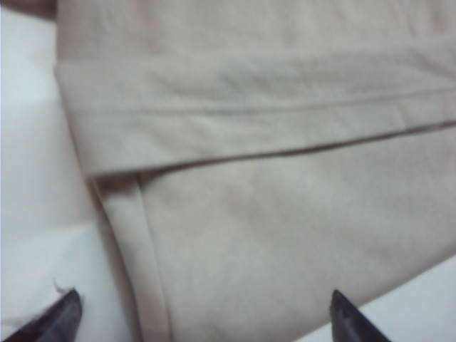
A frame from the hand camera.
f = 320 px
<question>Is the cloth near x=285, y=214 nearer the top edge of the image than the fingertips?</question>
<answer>yes</answer>
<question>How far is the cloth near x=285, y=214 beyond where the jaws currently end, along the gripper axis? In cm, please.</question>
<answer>6.3</answer>
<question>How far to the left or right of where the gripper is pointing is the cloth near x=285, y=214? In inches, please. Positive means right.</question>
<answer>1.3</answer>
